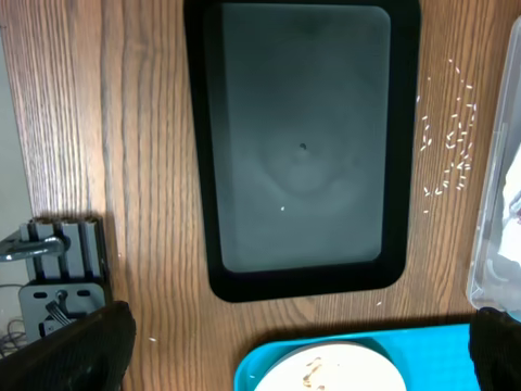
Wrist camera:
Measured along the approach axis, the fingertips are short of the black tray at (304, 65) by 26.4cm.
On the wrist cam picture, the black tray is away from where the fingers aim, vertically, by 3.9cm up.
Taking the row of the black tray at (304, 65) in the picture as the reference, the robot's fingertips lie below it.
